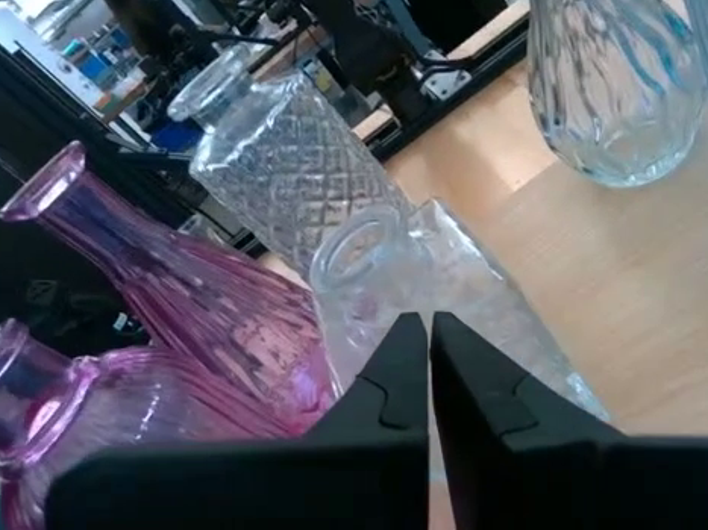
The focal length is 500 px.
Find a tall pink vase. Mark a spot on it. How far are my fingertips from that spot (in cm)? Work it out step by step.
Where the fingertips would meet: pixel (423, 338), depth ≈ 10.9 cm
Tall pink vase: pixel (220, 309), depth ≈ 18.9 cm
Ahead = object depth - fingertip depth = 18.9 - 10.9 = 8.0 cm
Right of the fingertips ≈ -7.0 cm
Down from the fingertips ≈ 0.3 cm
Distance = sqrt(ahead^2 + right^2 + down^2) = sqrt(8.0^2 + (-7.0)^2 + 0.3^2) = 10.6 cm
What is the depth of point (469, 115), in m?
0.650
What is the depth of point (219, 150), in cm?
16.6
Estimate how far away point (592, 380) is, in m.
0.161
